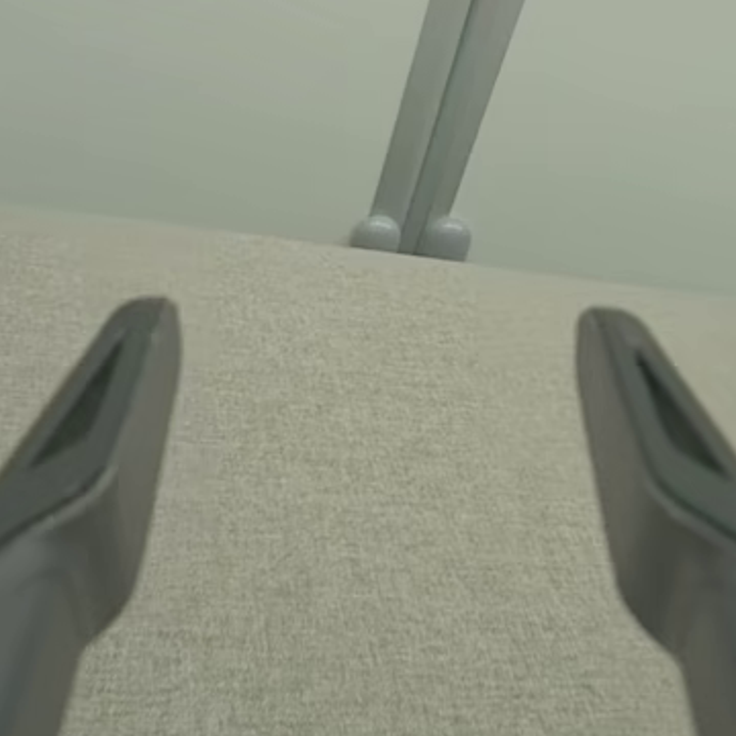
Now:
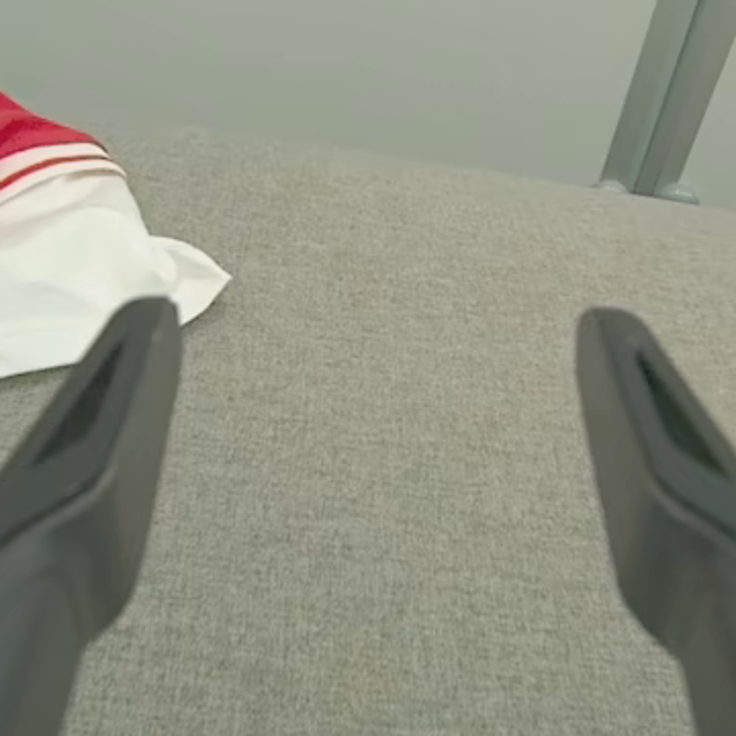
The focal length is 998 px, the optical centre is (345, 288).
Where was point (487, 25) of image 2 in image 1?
[244, 55]
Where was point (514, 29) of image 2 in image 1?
[272, 60]
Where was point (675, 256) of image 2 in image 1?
[424, 340]
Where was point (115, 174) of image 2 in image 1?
out of view
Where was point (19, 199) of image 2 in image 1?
out of view
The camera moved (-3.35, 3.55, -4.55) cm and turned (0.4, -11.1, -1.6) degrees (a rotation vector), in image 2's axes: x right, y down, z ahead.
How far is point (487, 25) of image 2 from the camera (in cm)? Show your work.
In image 1: (244, 55)
Lens distortion: small
With the camera's turn undone = (244, 55) rotated by (-0.4, 11.1, 1.6) degrees = (444, 62)
Parallax in x = 444 - 487 = -43 px
Pixels from centre = 444 - 345 = 99 px
Depth = (focal length * move right - pixels from centre * move ahead) / parallax = (998 * (-3.35) - 99 * (-4.55)) / (-43) = (-3343.3 - (-450.45)) / (-43) = -2892.85 / (-43) = 67.3 cm
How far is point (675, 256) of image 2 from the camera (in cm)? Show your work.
In image 1: (424, 340)
Lens distortion: small
With the camera's turn undone = (424, 340) rotated by (-0.4, 11.1, 1.6) degrees = (623, 354)
Parallax in y = 354 - 256 = 98 px
Pixels from centre = 354 - 288 = 66 px
Depth = (focal length * move down - pixels from centre * move ahead) / parallax = (998 * 3.55 - 66 * (-4.55)) / 98 = (3542.9 - (-300.3)) / 98 = 3843.2 / 98 = 39.2 cm
